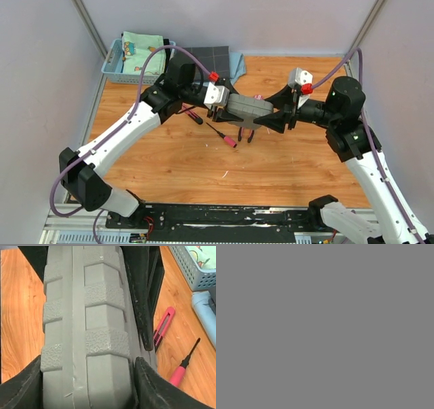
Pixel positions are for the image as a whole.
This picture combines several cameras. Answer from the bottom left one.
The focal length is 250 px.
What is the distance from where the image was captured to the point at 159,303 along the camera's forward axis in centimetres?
66.0

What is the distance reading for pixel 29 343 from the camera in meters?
0.569

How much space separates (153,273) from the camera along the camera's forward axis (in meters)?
0.187

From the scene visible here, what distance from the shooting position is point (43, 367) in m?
0.123

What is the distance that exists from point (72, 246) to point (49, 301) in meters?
0.039

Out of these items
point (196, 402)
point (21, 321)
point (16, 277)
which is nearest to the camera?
point (196, 402)

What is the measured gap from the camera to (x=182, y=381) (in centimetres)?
53.1

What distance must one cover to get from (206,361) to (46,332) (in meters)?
0.506

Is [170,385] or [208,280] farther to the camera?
[208,280]

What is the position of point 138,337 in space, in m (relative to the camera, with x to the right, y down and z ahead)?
(0.020, 0.006, 0.166)

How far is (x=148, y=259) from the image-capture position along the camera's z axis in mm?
158

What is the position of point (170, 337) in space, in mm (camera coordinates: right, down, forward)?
(151, 25, 597)

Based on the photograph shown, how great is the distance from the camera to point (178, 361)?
559mm

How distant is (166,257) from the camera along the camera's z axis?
77.7 cm

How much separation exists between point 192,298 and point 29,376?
23.43 inches

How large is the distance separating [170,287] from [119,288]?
1.941 feet

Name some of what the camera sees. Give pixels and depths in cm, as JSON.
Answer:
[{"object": "pink knife", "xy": [164, 327], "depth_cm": 59.9}]

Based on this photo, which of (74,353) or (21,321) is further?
(21,321)
